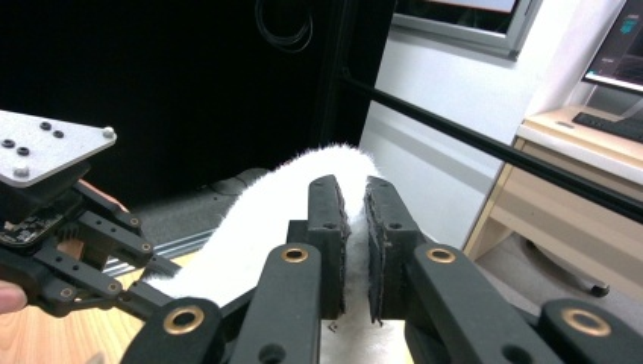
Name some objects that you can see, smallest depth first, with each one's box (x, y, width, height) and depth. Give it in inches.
- wooden desk: [464, 106, 179, 194]; 42.2 in
- black keyboard: [572, 112, 71, 32]; 45.0 in
- black cable: [255, 0, 59, 53]; 55.4 in

